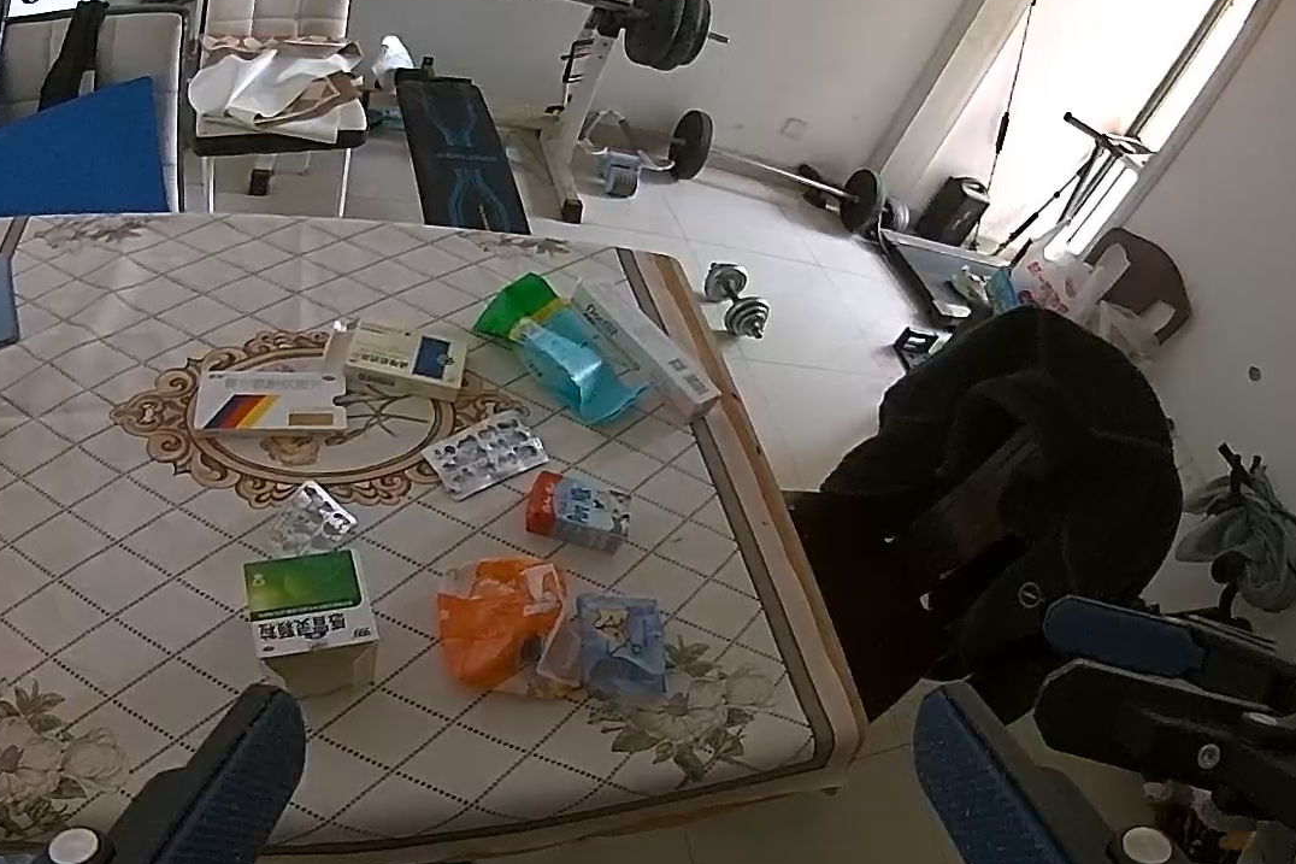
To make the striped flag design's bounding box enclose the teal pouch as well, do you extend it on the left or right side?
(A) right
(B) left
A
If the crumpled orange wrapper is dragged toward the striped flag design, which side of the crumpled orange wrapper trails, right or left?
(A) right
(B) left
A
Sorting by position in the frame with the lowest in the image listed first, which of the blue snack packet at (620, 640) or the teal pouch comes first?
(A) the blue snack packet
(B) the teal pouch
A
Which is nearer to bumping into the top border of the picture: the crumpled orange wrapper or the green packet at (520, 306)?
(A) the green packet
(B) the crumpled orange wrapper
A
